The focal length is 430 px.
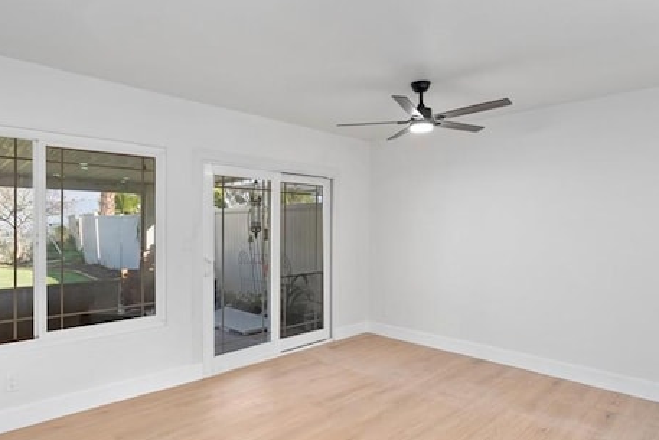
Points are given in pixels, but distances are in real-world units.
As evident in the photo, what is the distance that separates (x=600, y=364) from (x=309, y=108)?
145 inches

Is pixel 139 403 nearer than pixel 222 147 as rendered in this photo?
Yes

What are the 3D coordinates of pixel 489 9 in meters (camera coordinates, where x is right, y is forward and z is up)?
(0.88, 2.42, 1.17)

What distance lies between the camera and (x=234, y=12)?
95.2 inches

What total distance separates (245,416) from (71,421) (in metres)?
1.29

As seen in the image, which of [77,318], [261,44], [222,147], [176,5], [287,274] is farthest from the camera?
[287,274]

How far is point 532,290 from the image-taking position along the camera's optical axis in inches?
174

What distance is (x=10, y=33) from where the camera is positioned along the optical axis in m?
2.66

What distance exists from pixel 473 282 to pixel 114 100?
405 cm

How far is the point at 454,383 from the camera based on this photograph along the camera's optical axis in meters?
4.03

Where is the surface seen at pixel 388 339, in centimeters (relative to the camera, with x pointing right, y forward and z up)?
(76, 554, -155)

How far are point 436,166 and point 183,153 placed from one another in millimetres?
2930

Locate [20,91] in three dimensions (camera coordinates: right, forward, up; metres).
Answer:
(-2.27, 3.09, 0.94)

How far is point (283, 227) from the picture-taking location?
16.5ft

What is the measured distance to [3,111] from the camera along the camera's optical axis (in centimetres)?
303

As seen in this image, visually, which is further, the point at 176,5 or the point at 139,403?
the point at 139,403

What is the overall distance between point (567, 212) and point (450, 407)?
2.20 m

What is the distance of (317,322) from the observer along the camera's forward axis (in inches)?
214

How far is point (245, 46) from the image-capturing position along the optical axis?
2.88 m

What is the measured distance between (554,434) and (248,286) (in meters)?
3.06

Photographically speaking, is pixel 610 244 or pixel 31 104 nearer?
pixel 31 104

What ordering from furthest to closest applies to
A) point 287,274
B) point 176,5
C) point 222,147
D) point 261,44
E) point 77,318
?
point 287,274
point 222,147
point 77,318
point 261,44
point 176,5

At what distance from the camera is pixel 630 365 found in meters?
3.83
